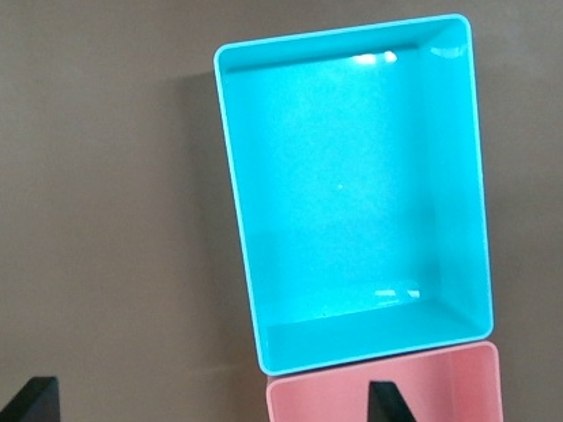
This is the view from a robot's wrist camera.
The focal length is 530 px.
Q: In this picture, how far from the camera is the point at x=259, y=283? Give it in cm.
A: Approximately 60.6 cm.
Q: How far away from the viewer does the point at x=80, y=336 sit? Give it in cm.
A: Approximately 58.9 cm.
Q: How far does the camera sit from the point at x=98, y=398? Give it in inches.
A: Approximately 23.7 in.
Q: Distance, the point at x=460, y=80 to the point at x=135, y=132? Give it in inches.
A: Approximately 13.3 in.
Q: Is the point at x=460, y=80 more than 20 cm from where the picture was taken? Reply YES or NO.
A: YES.
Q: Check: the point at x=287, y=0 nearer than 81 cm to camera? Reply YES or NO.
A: YES.
